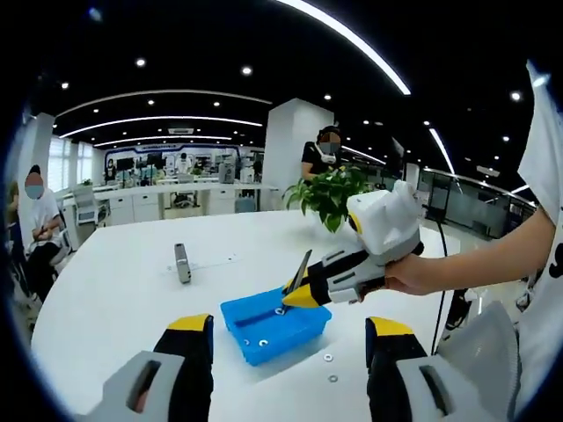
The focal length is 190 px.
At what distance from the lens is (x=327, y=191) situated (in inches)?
28.80

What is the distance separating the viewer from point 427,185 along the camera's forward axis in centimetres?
464.8

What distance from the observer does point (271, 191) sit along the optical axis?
352.4 centimetres

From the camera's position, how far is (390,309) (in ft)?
1.248

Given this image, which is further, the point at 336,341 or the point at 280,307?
the point at 280,307

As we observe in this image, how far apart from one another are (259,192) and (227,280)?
3623 millimetres

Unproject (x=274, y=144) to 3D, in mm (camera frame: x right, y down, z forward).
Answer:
(-319, -1582, 3294)

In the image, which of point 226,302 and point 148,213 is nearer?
point 226,302

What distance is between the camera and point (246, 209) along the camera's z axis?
374.8cm

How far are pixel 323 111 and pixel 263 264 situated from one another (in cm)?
343.6

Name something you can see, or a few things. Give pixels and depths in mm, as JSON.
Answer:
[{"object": "container", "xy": [274, 326], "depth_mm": 319}]

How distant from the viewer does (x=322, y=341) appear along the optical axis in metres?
0.293

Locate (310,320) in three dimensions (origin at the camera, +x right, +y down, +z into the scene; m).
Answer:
(0.039, 0.189, 0.341)

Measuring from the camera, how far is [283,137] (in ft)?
10.024

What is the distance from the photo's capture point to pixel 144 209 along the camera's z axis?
1816 millimetres

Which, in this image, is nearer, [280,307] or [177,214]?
[280,307]

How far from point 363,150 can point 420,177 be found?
209.6cm

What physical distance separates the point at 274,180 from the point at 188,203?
2.216 meters
